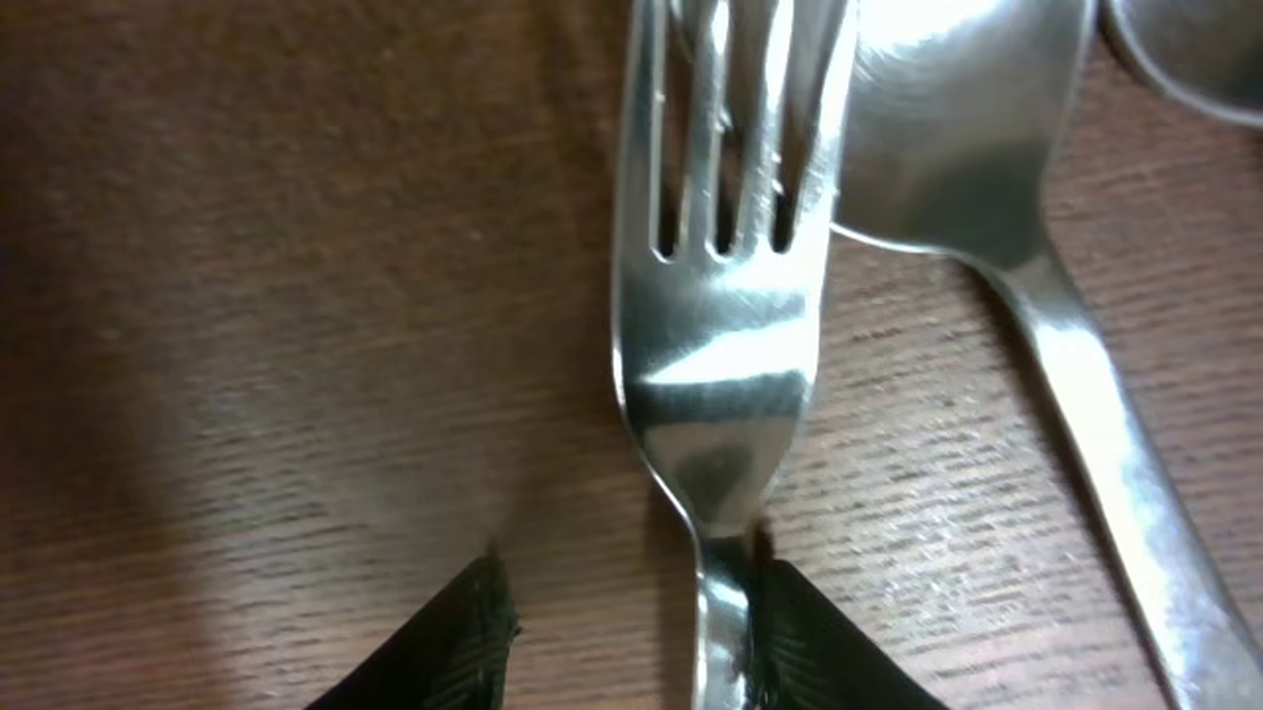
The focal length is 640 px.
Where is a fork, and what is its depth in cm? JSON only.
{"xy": [717, 304], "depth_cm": 7.6}
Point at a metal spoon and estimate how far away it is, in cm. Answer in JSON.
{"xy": [1190, 40], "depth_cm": 7.3}
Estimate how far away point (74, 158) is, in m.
0.078
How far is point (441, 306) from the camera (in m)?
0.085
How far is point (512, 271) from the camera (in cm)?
8.3
